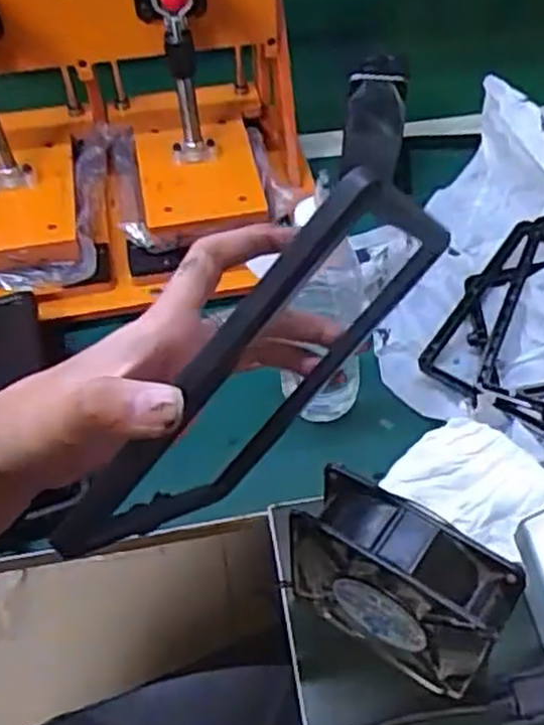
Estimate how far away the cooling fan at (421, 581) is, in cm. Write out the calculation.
Edges: (292, 517), (496, 642)
Physical size ≈ 13.6 cm
Size in the image = √((496 − 292)² + (642 − 517)²) = 239 px
Focal length ≈ 750 px
Distance from the camera = focal length × physical size / size in the image = 750 × 13.6 / 239 = 42.7 cm
